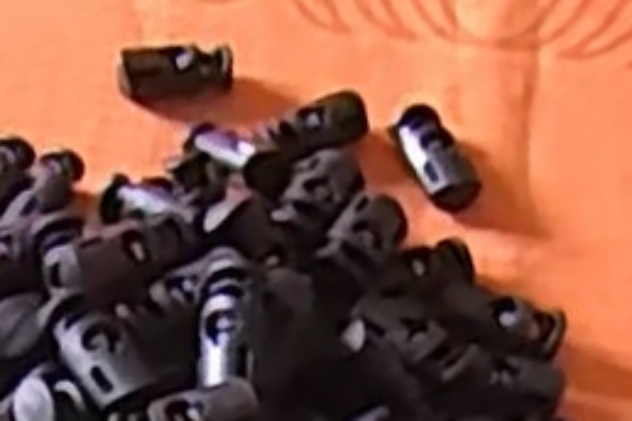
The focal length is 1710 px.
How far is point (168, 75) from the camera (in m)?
0.41
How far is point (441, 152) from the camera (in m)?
0.40
